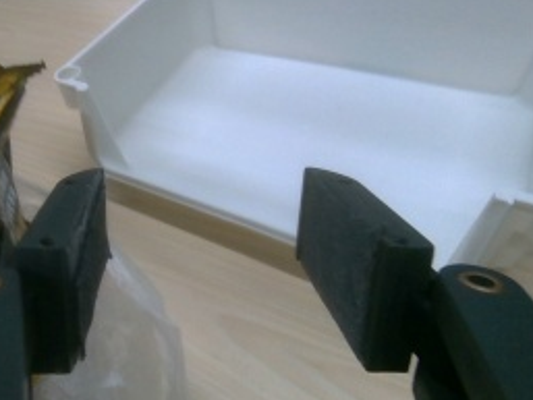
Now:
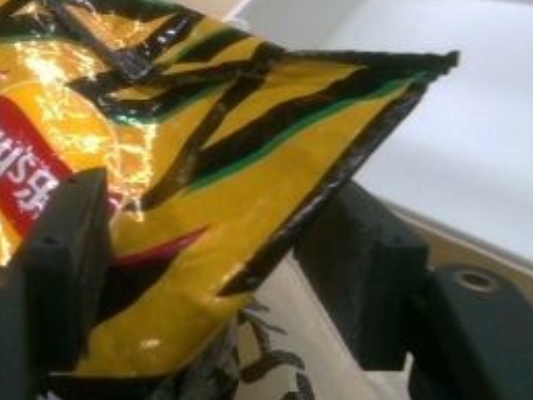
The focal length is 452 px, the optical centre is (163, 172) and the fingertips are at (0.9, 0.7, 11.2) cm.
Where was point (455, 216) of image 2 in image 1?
[219, 202]
